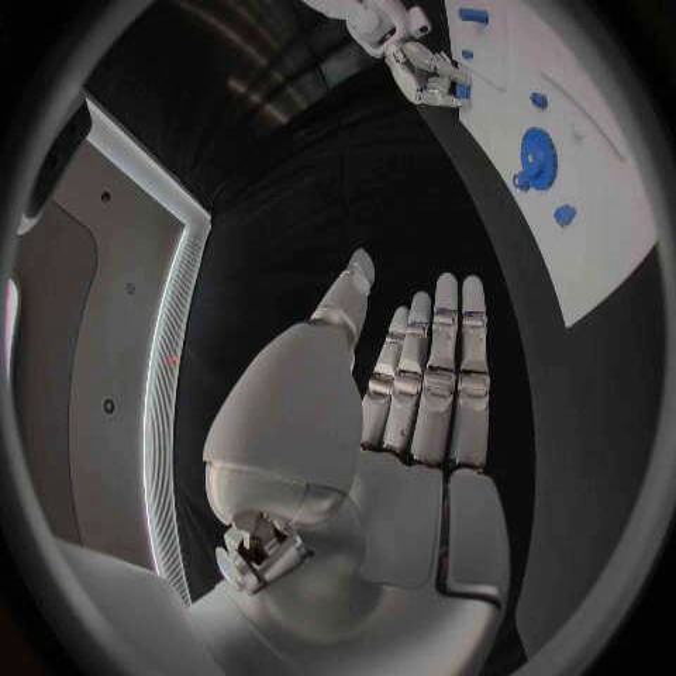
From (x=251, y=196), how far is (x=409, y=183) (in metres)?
1.08

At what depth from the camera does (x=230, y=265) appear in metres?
1.02

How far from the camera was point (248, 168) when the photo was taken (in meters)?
1.12

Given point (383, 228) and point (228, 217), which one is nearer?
point (383, 228)

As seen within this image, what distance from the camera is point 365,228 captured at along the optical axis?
741 mm

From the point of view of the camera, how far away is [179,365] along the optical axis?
102.0 centimetres

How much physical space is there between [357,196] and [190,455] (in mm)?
1395

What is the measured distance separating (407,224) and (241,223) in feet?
3.46

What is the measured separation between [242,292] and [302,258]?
35.8cm

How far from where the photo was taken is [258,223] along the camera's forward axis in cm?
102.3

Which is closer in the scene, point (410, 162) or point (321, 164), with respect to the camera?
point (410, 162)

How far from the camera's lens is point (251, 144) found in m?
0.99

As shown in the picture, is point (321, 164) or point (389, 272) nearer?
point (389, 272)

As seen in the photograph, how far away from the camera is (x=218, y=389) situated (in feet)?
2.69

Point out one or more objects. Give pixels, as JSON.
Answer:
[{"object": "board", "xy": [607, 211]}, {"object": "blue disc", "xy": [535, 148]}]

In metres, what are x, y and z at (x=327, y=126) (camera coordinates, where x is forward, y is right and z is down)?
(1.015, -0.101, -1.167)

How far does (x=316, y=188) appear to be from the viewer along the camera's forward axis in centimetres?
92.2

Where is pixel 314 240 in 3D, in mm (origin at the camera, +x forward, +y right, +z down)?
(826, -123, -357)
